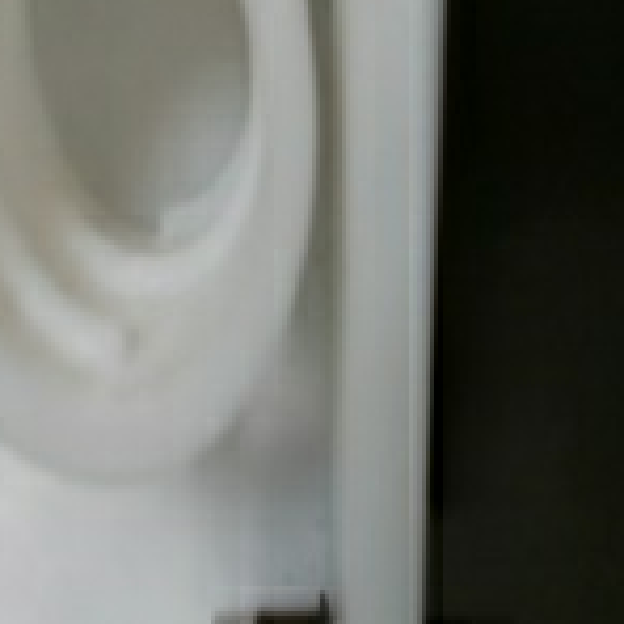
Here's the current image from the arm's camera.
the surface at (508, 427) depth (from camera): 3.8 inches
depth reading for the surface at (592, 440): 3.8 inches
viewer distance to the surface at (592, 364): 3.7 inches
